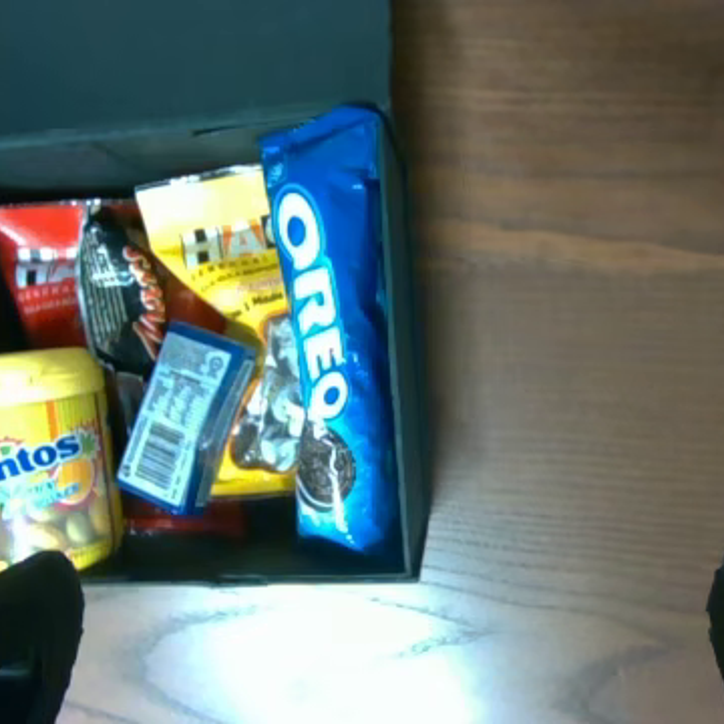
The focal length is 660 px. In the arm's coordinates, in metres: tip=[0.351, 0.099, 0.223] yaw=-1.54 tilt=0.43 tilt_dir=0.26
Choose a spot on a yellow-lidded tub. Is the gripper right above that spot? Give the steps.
Yellow-lidded tub: at (31, 393)
Spot straight below the gripper: (441, 425)
Offset right in the picture ≈ -0.162 m
Offset up in the picture ≈ 0.018 m
Picture right, in the arm's axes = (cos(yaw), sin(yaw)) = (cos(-1.54), sin(-1.54)) = (0.031, -1.000)
Picture up, in the arm's axes = (-sin(yaw), cos(yaw)) = (1.000, 0.031)
Move = offset right * picture right + offset up * picture up = -0.162 * (0.031, -1.000) + 0.018 * (1.000, 0.031) = (0.013, 0.163) m
Goal = tip + move = (0.351, 0.099) + (0.013, 0.163) = (0.364, 0.262) m
Distance to move = sqrt(0.013^2 + 0.163^2) = 0.164 m
Lined up (within 0.02 m)? 0.164 >= 0.02, so no
